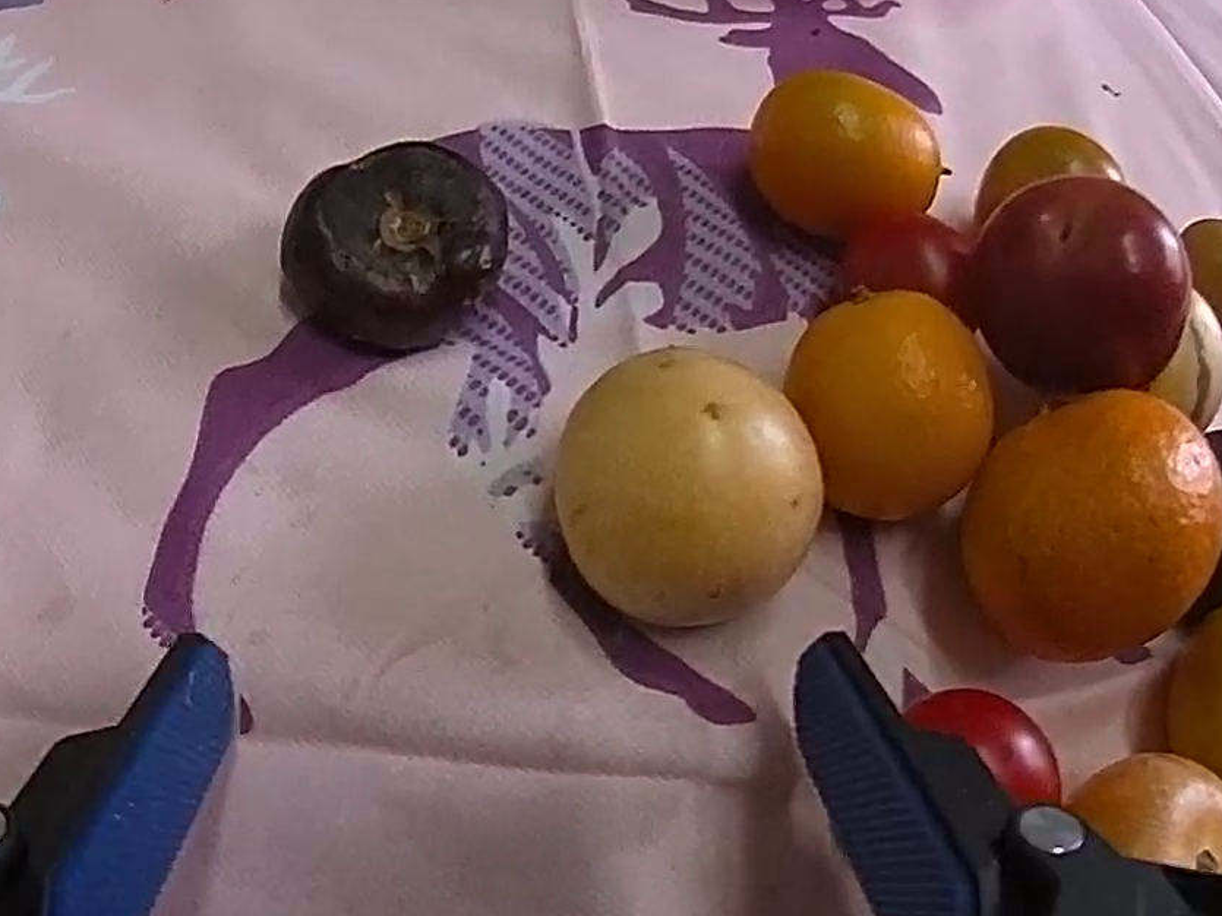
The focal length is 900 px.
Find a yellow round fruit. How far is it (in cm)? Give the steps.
Position in the image: (688, 486)
Endpoints: (601, 376), (768, 599)
Apparent size = sqrt((768 - 601)^2 + (599 - 376)^2) = 279 px
True size: about 3.9 cm
Distance = focal length * true size / apparent size = 900 * 3.9 / 279 = 12.6 cm
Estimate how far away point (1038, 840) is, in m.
0.068
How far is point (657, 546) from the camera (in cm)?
11.8
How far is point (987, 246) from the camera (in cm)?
14.0
